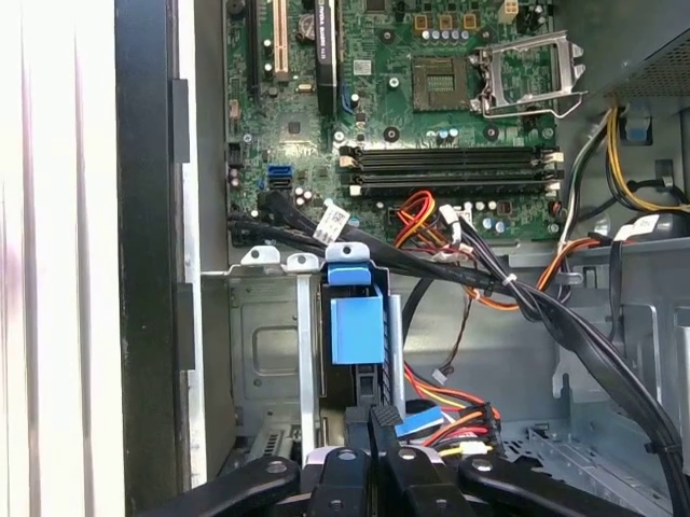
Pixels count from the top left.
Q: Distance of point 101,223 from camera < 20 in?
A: yes
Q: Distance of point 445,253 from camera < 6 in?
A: no
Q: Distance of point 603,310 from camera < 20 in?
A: yes
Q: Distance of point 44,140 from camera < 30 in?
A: yes
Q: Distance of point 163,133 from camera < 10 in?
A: yes
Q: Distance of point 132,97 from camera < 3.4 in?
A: no
